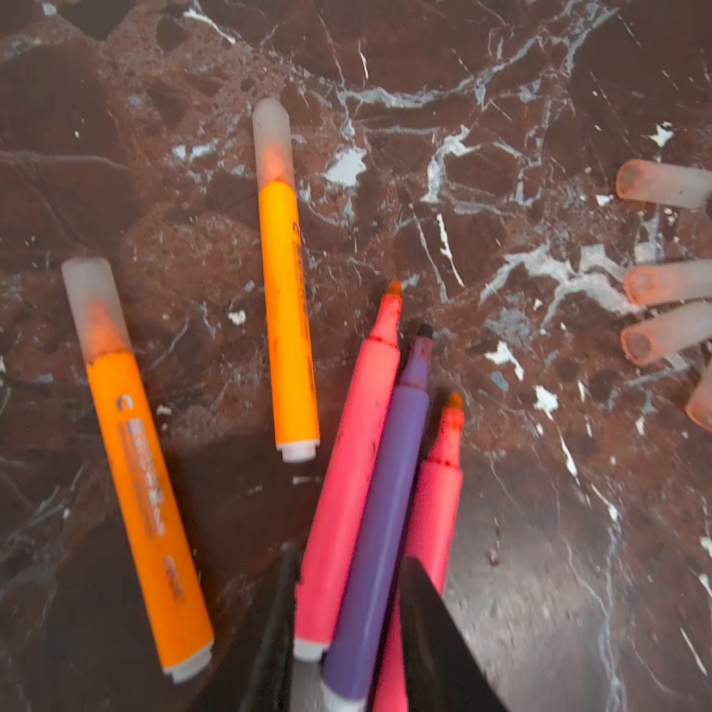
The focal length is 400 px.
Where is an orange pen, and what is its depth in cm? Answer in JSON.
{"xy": [162, 555], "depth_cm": 12.8}
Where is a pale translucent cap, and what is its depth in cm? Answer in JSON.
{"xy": [91, 288], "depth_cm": 14.5}
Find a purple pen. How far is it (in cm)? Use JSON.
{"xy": [352, 656], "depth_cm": 12.5}
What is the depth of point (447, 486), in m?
0.14
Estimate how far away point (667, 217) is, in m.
0.19
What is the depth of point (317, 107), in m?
0.18
